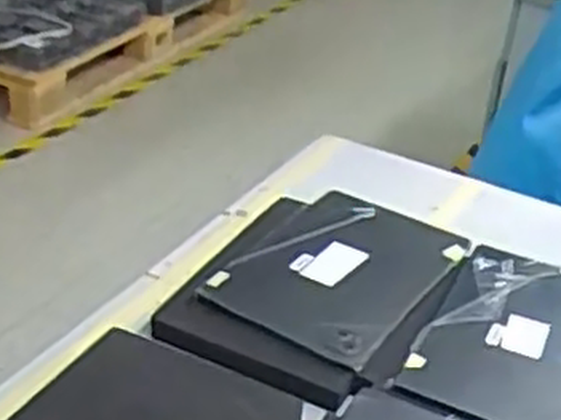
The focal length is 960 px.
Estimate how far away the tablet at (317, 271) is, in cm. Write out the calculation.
Opposite edges: (198, 295), (466, 245)
Physical size: about 25.7 cm
Size in the image = sqrt((466 - 198)^2 + (295 - 245)^2) = 273 px
Distance from the camera = focal length * physical size / size in the image = 960 * 25.7 / 273 = 90.4 cm
